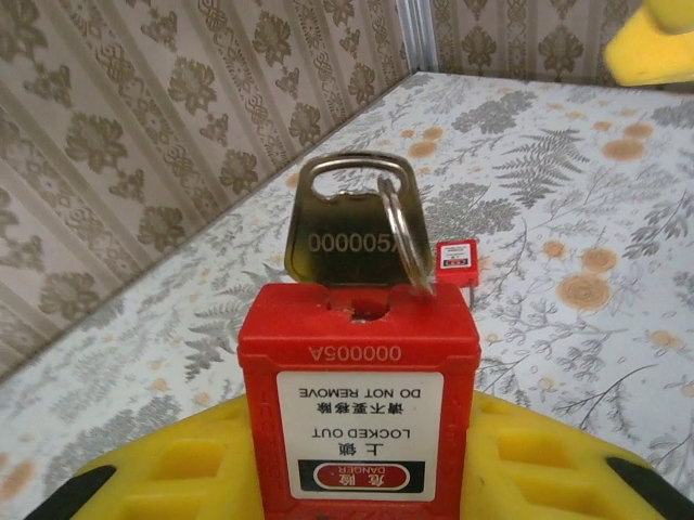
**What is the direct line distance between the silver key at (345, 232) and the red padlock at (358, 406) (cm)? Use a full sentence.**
The silver key at (345, 232) and the red padlock at (358, 406) are 2.9 cm apart.

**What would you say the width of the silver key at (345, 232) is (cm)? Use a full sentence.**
From the image, the width of the silver key at (345, 232) is estimated at 2.4 cm.

